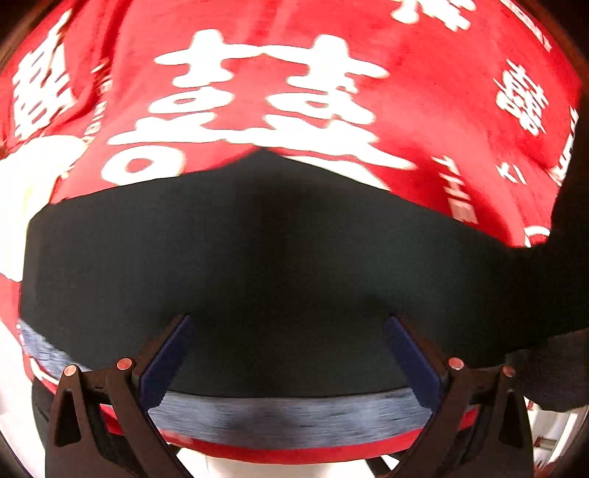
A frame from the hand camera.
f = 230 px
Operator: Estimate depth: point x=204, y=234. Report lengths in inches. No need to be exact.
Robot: 6in
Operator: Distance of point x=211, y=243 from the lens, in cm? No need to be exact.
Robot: 14cm
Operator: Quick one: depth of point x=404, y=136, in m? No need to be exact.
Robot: 0.23m
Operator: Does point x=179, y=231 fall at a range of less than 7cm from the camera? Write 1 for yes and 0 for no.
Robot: 0
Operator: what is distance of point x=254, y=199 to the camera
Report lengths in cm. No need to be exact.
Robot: 15cm
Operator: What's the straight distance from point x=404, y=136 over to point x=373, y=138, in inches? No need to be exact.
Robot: 2in
